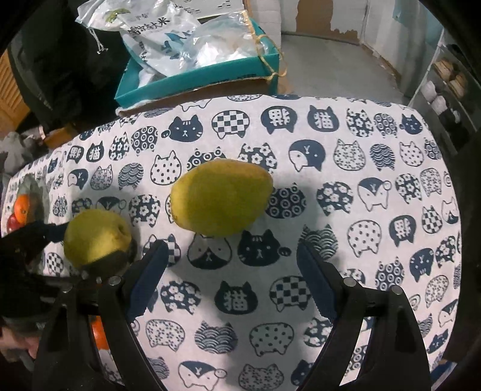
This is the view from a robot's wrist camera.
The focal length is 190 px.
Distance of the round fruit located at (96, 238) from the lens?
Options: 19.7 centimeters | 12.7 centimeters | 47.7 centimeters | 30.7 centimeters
12.7 centimeters
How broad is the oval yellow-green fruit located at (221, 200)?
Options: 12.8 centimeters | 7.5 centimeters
7.5 centimeters
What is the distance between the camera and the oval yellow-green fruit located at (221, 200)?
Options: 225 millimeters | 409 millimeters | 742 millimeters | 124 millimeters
124 millimeters
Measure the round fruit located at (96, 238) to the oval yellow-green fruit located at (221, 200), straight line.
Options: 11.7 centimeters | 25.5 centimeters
11.7 centimeters
